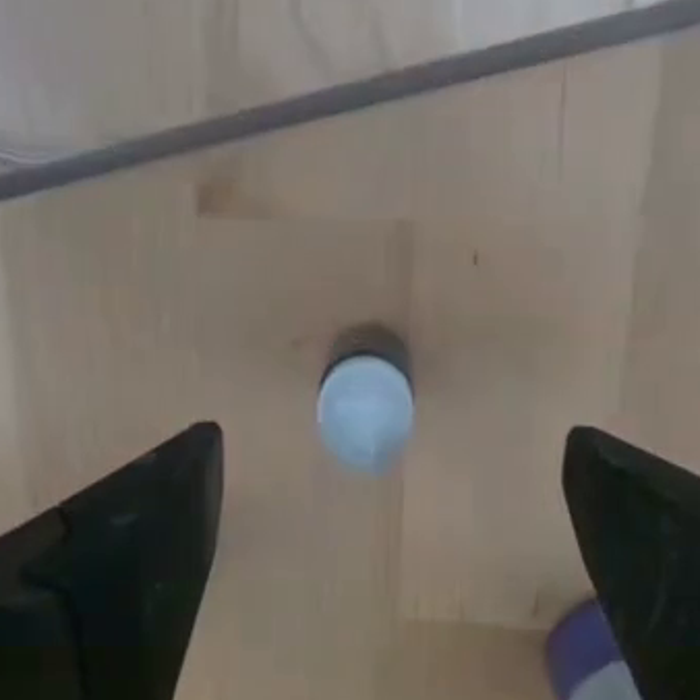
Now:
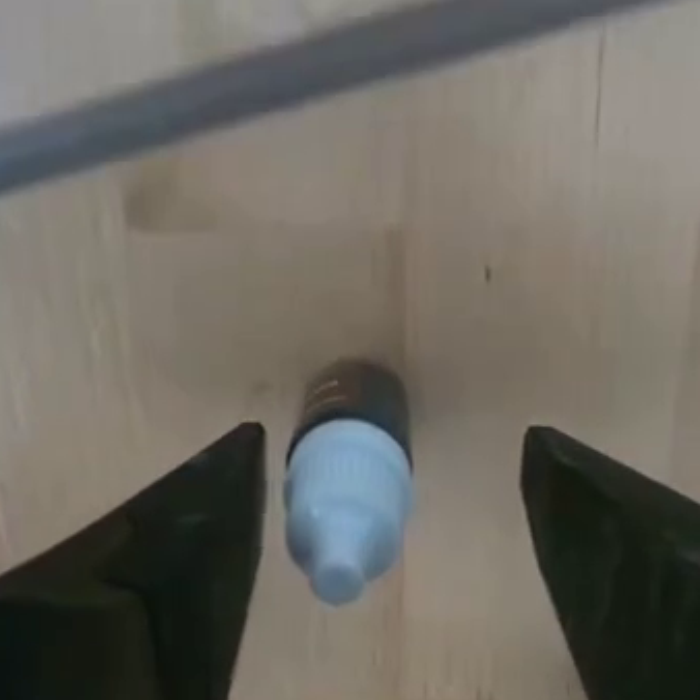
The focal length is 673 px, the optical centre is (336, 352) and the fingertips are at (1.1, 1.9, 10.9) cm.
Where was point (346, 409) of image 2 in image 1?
[365, 354]
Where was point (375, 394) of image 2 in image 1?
[387, 347]
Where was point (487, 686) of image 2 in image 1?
[467, 605]
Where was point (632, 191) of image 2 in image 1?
[584, 193]
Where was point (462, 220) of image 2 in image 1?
[456, 215]
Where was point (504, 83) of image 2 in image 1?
[489, 107]
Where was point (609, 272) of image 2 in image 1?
[567, 257]
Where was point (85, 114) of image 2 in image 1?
[167, 134]
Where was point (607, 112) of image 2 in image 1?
[566, 131]
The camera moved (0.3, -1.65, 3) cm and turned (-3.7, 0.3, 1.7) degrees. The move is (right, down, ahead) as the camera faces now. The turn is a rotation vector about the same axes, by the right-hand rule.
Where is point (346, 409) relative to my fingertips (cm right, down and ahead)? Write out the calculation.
In image 1: (365, 354)
Lens distortion: small
Corrected for the turn = (365, 354) rotated by (3.7, -0.3, -1.7) degrees = (361, 310)
Parallax in y = 310 - 409 = -99 px
Pixels from centre = 310 - 352 = -42 px
Depth = (focal length * move down - pixels from centre * move ahead) / parallax = (673 * (-1.65) - (-42) * 3) / (-99) = (-1110.45 - (-126)) / (-99) = -984.45 / (-99) = 9.9 cm
Right of the camera = (x - centre x) * depth / focal length = (346 - 336) * 9.9 / 673 = 0.1 cm
Down from the camera = (y - centre y) * depth / focal length = (409 - 352) * 9.9 / 673 = 0.8 cm
Offset = (right, down, depth) - fingertips = (0.1, 0.8, 9.9) - (1.1, 1.9, 10.9) = (-1.0, -1.1, -1.0) cm
Between the fingers? maybe
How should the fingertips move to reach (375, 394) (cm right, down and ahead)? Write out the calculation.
In image 1: (387, 347)
Lens distortion: small
Corrected for the turn = (387, 347) rotated by (3.7, -0.3, -1.7) degrees = (383, 302)
Parallax in y = 302 - 394 = -92 px
Pixels from centre = 302 - 352 = -50 px
Depth = (focal length * move down - pixels from centre * move ahead) / parallax = (673 * (-1.65) - (-50) * 3) / (-92) = (-1110.45 - (-150)) / (-92) = -960.45 / (-92) = 10.4 cm
Right of the camera = (x - centre x) * depth / focal length = (375 - 336) * 10.4 / 673 = 0.6 cm
Down from the camera = (y - centre y) * depth / focal length = (394 - 352) * 10.4 / 673 = 0.6 cm
Offset = (right, down, depth) - fingertips = (0.6, 0.6, 10.4) - (1.1, 1.9, 10.9) = (-0.5, -1.3, -0.5) cm
Between the fingers? maybe
